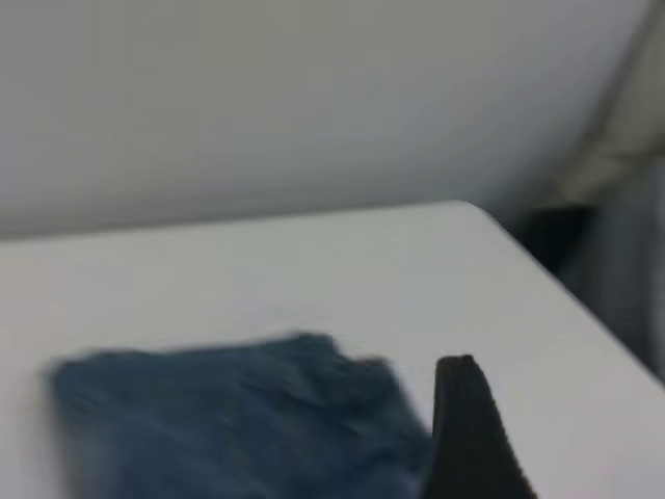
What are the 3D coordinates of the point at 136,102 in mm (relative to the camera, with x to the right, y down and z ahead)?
(-183, -140, 579)

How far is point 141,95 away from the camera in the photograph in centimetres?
57.7

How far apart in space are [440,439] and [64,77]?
534mm

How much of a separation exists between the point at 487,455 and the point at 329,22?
570 mm

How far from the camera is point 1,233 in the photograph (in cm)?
60.5

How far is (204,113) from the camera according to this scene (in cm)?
61.4

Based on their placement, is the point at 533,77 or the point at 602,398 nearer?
the point at 602,398

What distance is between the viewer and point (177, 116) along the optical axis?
1.989 feet

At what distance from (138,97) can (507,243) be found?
1.324ft

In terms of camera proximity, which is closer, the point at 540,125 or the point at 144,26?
the point at 144,26

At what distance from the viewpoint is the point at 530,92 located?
78.7cm

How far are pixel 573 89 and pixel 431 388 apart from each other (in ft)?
1.654

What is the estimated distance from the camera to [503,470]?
8.8cm

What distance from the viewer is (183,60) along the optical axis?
1.879 ft

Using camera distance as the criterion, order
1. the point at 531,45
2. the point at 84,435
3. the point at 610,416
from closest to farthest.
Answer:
the point at 84,435, the point at 610,416, the point at 531,45

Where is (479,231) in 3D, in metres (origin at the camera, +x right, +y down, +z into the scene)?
(0.154, -0.028, 0.702)

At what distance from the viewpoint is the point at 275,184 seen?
0.715 m

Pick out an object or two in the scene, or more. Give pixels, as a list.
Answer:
- blurred pants (228, 416)
